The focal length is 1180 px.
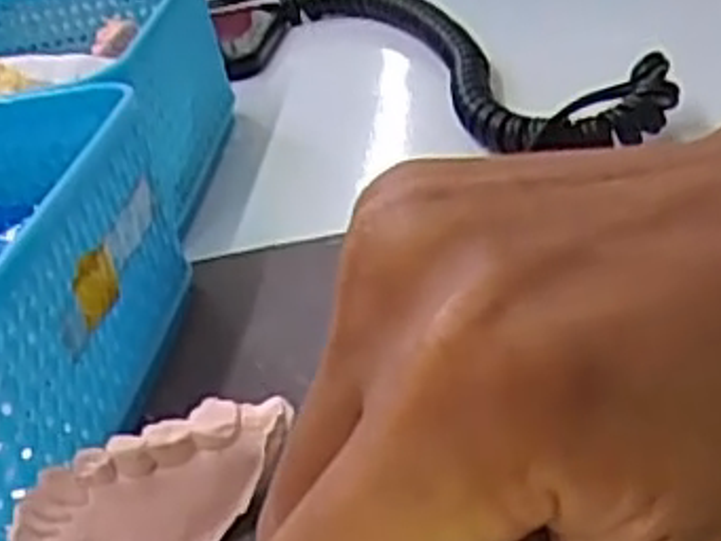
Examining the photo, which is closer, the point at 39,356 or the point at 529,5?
the point at 39,356

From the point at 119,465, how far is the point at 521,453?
0.124 metres

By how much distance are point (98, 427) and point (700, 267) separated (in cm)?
16.3

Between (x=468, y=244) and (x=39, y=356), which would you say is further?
(x=39, y=356)

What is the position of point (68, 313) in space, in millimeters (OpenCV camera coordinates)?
(-65, 10, 264)

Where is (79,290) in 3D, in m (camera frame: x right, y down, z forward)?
(-0.064, 0.005, 0.271)

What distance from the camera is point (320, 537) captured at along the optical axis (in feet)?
0.481

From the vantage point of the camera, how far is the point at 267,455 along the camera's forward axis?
0.245 m

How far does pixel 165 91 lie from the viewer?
1.263 ft

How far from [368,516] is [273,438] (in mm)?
102

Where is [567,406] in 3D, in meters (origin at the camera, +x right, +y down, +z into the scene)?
(0.024, 0.016, 0.137)

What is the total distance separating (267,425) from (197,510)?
23 millimetres

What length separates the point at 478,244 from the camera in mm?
151

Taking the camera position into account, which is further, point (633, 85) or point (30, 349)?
point (633, 85)

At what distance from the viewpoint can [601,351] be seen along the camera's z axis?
140mm

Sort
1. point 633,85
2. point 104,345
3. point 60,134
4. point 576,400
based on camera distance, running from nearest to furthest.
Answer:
1. point 576,400
2. point 104,345
3. point 60,134
4. point 633,85

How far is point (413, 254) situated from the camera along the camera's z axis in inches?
6.01

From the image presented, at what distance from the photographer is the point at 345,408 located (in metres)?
0.159

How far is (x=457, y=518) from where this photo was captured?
0.457ft

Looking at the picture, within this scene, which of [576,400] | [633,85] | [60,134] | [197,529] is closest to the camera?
[576,400]

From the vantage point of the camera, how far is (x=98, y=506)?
0.237 m
